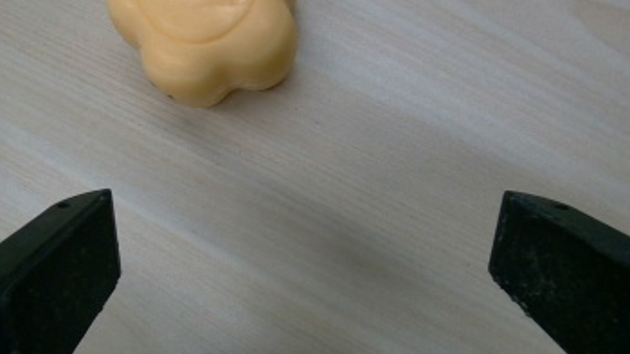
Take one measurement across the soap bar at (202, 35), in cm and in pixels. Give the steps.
Actual size ≈ 5.7 cm
Edges: (123, 35), (296, 35)
Size in pixels = 296 - 123 = 173 px
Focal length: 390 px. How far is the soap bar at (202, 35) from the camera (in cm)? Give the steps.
Depth = focal length × actual size / size in pixels = 390 × 5.7 / 173 = 12.8 cm
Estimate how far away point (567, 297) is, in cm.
7.1
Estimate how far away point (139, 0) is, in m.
0.122
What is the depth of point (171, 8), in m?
0.120
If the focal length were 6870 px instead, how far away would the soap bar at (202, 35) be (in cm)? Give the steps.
Depth = focal length × actual size / size in pixels = 6870 × 5.7 / 173 = 226.4 cm
